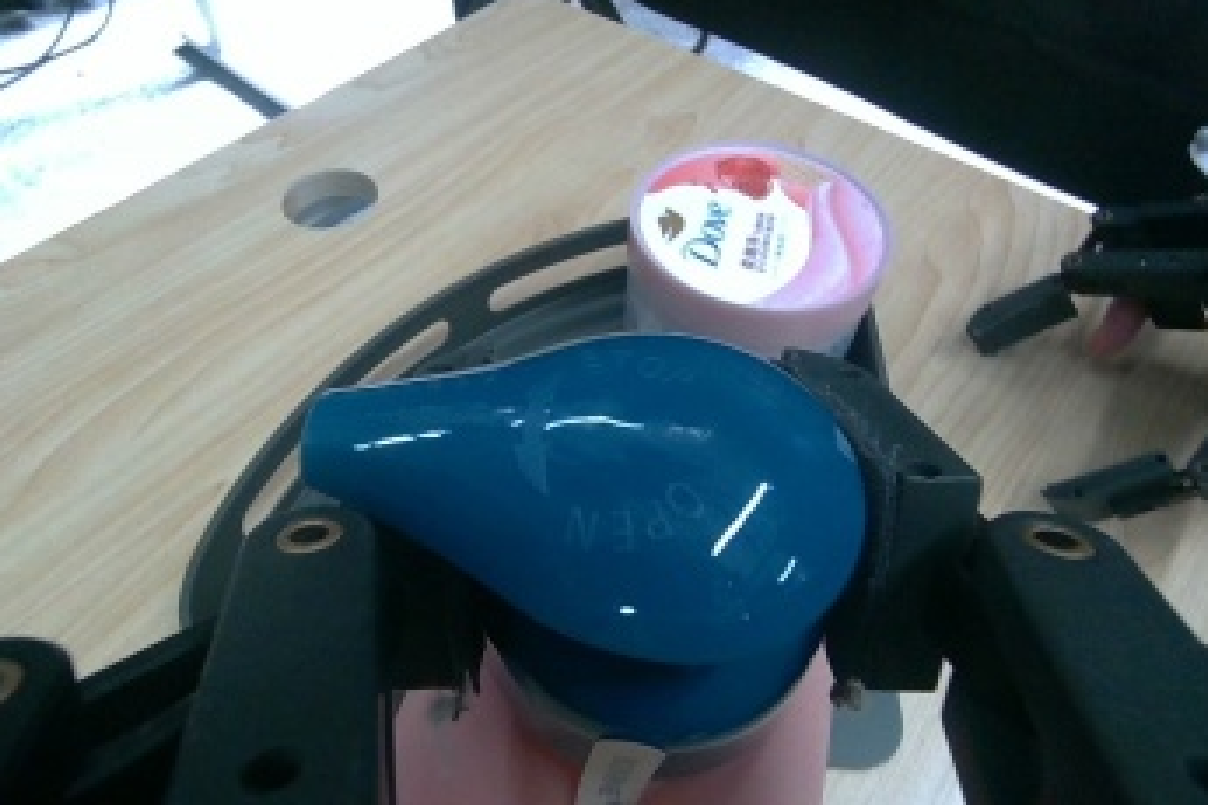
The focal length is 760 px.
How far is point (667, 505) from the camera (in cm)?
6.7
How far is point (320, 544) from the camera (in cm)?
7.1
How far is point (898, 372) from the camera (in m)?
0.329
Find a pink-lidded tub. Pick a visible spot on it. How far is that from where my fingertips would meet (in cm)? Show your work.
Where the fingertips would meet: at (632, 436), depth ≈ 11.4 cm
Pink-lidded tub: at (761, 236), depth ≈ 27.4 cm
Ahead = object depth - fingertip depth = 27.4 - 11.4 = 16.0 cm
Right of the fingertips ≈ 6.0 cm
Down from the fingertips ≈ -6.2 cm
Straight-line distance = √(ahead² + right² + down²) = √(16.0² + 6.0² + (-6.2)²) = 18.2 cm
